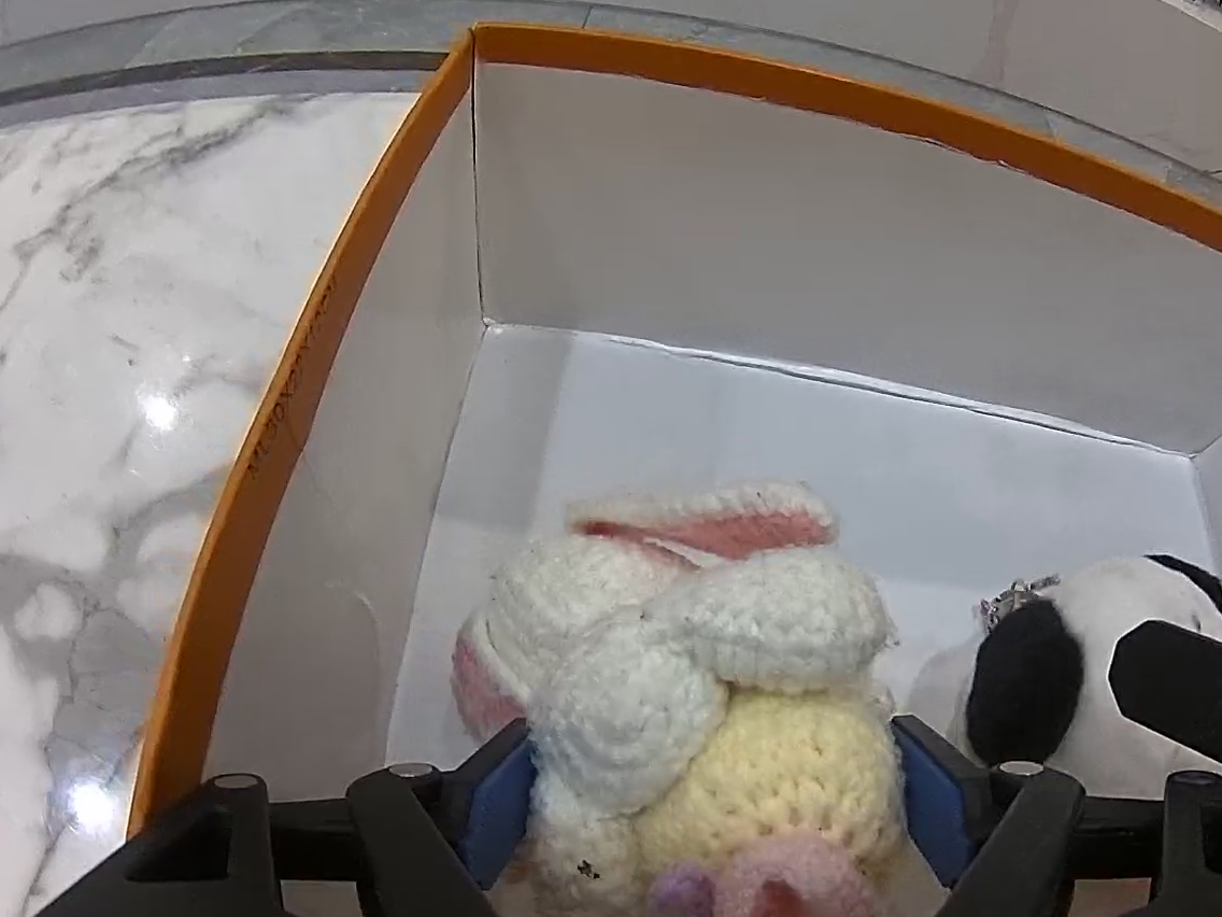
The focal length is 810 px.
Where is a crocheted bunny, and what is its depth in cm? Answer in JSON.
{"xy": [719, 777], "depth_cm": 11.2}
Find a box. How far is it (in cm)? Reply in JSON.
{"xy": [611, 263], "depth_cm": 22.0}
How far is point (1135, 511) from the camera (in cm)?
26.4
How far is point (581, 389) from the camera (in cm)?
24.1
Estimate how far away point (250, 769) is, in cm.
10.4
